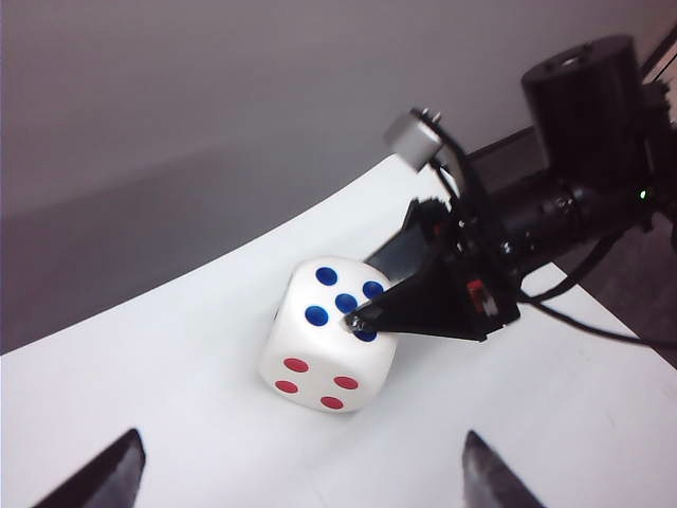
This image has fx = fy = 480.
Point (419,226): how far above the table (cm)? Its height is 10.8 centimeters.
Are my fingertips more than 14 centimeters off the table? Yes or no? Yes
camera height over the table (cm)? It's 32.5 centimeters up.
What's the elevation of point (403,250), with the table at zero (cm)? It's 9.1 centimeters up.
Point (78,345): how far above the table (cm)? It's 0.0 centimeters up.
